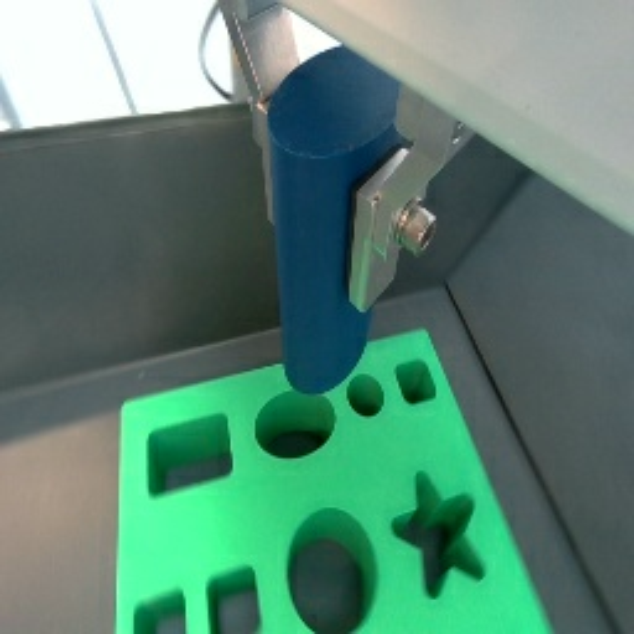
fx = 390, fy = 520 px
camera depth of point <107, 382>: 13 inches
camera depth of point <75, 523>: 11 inches
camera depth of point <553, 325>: 12 inches
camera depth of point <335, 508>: 9 inches
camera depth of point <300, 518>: 9 inches
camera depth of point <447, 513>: 10 inches
